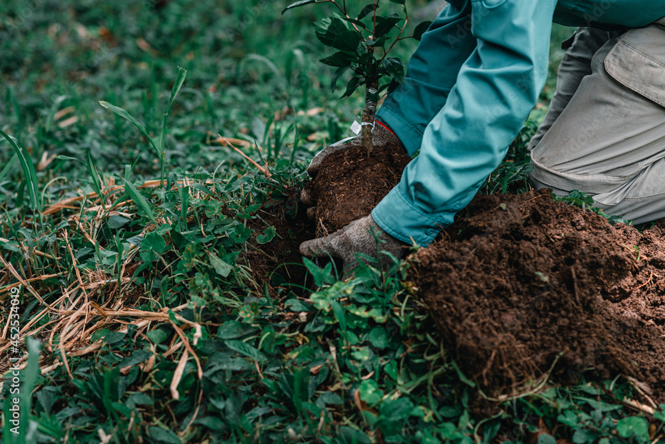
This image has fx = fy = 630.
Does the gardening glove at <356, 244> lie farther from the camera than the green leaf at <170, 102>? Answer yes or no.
No.
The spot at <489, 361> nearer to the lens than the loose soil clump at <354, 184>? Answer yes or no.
Yes.
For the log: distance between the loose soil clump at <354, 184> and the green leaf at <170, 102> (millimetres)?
Around 276 mm.
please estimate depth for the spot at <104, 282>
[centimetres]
About 80 cm.
